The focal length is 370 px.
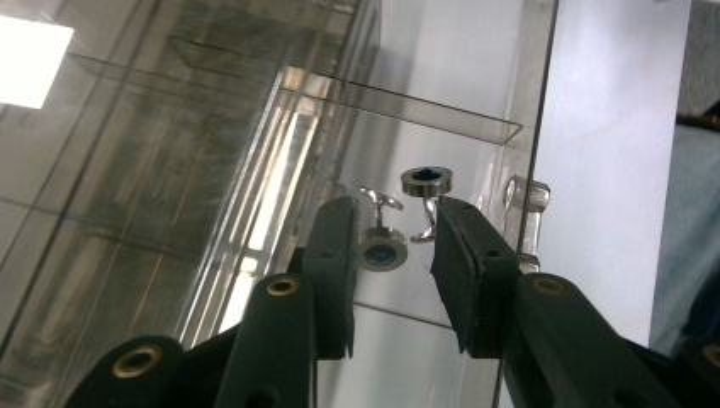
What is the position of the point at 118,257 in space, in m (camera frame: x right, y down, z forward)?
(-0.133, 0.029, 0.201)

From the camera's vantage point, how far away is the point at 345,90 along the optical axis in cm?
22.4

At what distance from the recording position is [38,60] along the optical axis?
22.5cm

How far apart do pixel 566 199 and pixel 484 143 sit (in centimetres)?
5.7

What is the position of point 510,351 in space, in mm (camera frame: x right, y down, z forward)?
(29, 29, 72)

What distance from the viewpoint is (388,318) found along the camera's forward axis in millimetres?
197

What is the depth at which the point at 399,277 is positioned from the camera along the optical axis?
202 millimetres

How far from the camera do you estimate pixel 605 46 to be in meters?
0.234

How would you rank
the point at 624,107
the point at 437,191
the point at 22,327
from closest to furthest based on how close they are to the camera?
the point at 437,191 → the point at 22,327 → the point at 624,107

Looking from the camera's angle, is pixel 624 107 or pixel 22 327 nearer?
pixel 22 327

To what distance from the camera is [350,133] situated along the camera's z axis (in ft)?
0.718

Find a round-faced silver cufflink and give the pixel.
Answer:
(381, 249)

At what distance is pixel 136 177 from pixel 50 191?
0.049m

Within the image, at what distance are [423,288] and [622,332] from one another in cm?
11.0

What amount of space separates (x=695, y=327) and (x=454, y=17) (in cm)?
30.0

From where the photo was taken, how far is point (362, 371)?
0.628 ft

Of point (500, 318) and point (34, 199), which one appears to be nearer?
point (500, 318)

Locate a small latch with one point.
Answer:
[523,198]

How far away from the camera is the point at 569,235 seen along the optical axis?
20.8cm
